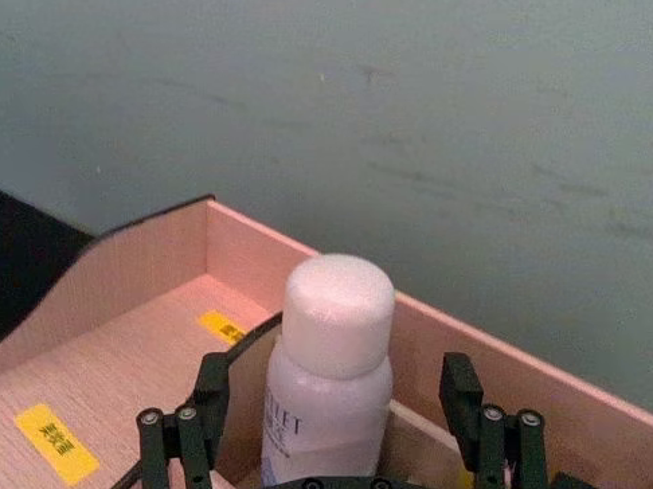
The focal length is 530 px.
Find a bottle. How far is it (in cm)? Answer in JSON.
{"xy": [331, 370], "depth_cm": 16.2}
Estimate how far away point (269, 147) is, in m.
0.38
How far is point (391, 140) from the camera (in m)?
0.33
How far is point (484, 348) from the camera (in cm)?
23.2
